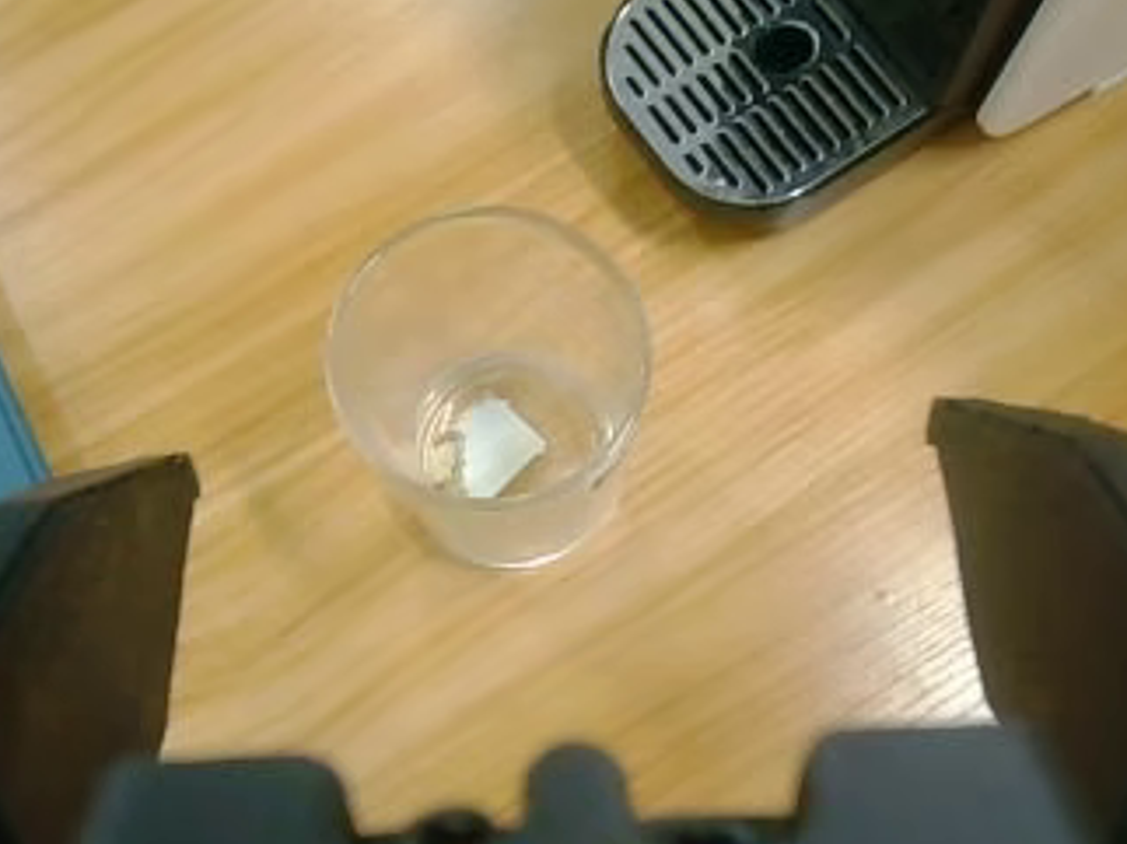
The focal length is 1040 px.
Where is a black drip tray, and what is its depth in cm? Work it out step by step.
Position in the image: (743, 75)
Edge pixels: (655, 158), (842, 5)
Size in pixels = √((842 − 655)² + (158 − 5)²) = 242 px
True size ≈ 7.3 cm
Distance = focal length × true size / size in pixels = 1040 × 7.3 / 242 = 31.4 cm
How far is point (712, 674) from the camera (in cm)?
29.2
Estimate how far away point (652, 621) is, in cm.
29.5
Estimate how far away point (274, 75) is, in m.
0.34
